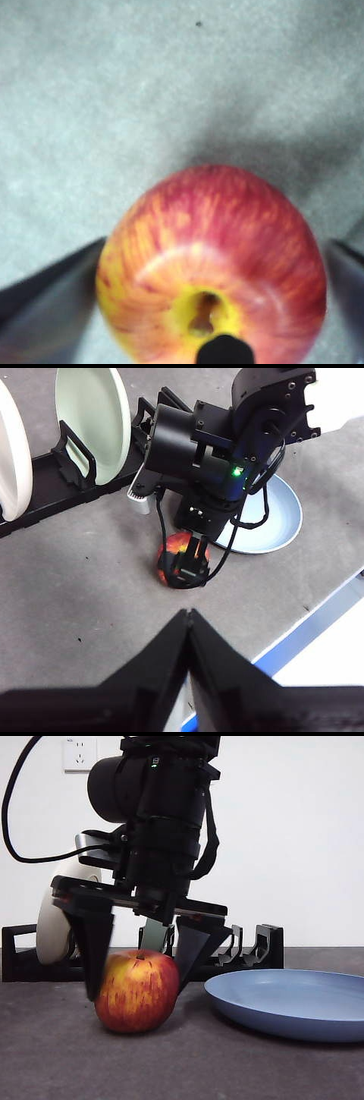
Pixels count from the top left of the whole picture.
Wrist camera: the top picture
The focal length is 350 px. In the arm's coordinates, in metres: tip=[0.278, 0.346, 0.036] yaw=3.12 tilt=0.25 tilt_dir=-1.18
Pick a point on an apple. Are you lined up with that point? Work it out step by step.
Apple: pixel (210, 264)
Spot straight below the gripper: (219, 245)
Gap right in the image: about 0.002 m
Gap up in the image: about 0.010 m, after correcting for the viewing angle (in raw pixels, the point is below the landing spot)
Image right, in the arm's axes = (cos(yaw), sin(yaw)) = (cos(3.12), sin(3.12)) = (-1.000, 0.022)
Image up, in the arm's axes = (-sin(yaw), cos(yaw)) = (-0.022, -1.000)
Move = gap right * image right + gap up * image up = 0.002 * (-1.000, 0.022) + 0.010 * (-0.022, -1.000) = (-0.002, -0.010) m
Target = tip + move = (0.278, 0.346) + (-0.002, -0.010) = (0.276, 0.336) m
Distance to move = sqrt((-0.002)^2 + (-0.010)^2) = 0.010 m
Lined up (within 0.02 m)? 0.010 < 0.02, so yes
